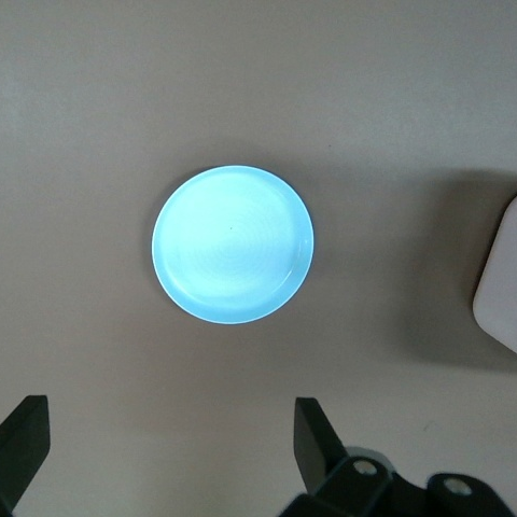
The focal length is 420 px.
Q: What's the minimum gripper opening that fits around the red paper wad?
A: I don't see a red paper wad.
Q: 11 cm: is the blue plate wider than that? (yes/no)
A: Yes.
